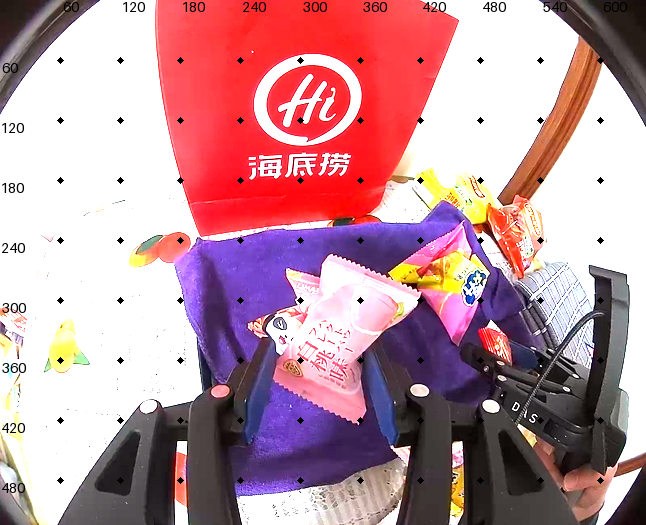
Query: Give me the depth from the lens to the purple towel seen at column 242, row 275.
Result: Roughly 8.8 inches
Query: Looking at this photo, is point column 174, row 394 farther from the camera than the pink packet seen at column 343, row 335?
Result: Yes
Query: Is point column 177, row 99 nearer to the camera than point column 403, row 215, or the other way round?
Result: Point column 177, row 99
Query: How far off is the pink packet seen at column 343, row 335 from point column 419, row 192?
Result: Roughly 13.2 inches
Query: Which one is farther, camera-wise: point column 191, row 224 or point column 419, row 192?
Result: Point column 419, row 192
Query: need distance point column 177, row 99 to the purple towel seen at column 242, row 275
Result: Roughly 6.5 inches
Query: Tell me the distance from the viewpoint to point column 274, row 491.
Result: Roughly 4.5 inches
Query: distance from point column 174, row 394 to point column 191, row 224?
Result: Roughly 7.8 inches
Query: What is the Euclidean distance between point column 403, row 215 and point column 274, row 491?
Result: Roughly 13.9 inches
